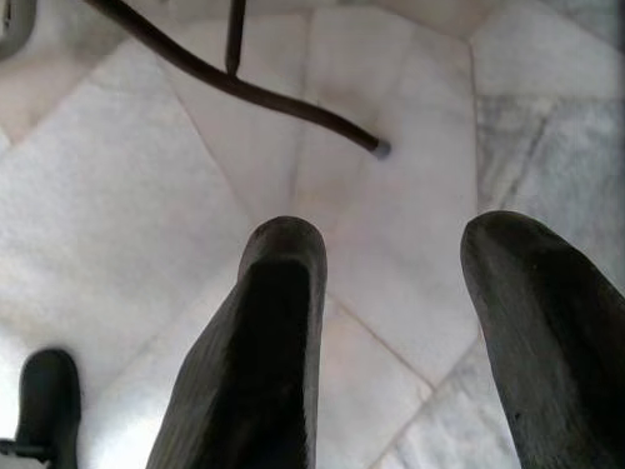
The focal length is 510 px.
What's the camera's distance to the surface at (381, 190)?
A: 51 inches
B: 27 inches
B
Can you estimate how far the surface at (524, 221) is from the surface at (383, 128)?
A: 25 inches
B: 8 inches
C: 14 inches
A
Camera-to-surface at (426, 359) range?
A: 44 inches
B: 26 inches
B
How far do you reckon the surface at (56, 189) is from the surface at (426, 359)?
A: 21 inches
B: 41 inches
A
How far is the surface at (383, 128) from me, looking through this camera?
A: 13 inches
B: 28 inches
B
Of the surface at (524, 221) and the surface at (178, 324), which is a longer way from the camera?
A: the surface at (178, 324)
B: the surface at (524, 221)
A
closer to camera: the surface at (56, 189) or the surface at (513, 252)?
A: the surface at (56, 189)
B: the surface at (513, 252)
B
